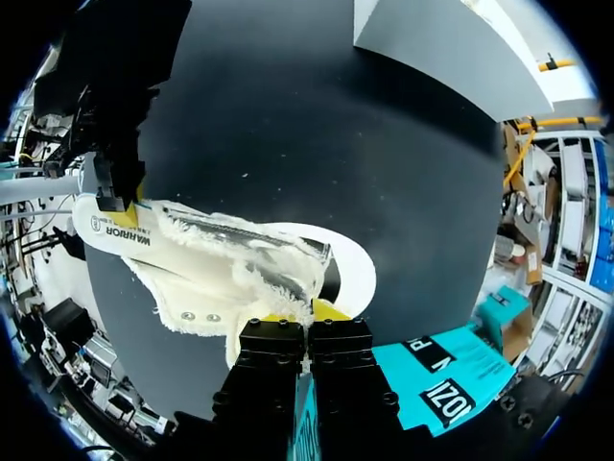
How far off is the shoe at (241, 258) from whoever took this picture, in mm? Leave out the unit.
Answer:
113
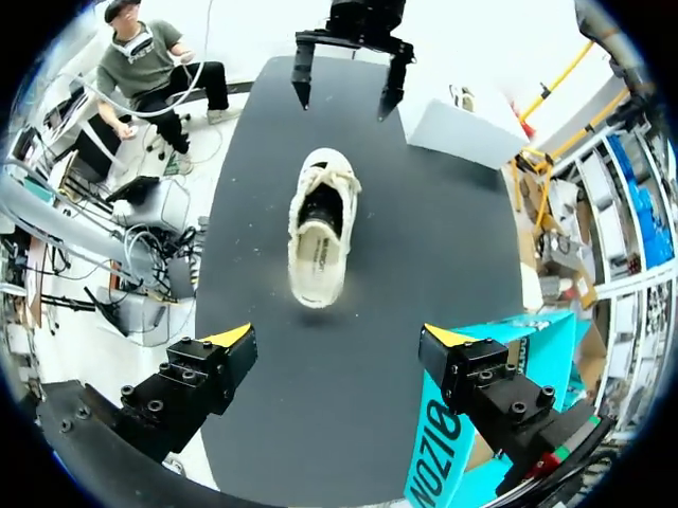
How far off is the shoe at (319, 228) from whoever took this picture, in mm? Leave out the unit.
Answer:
291
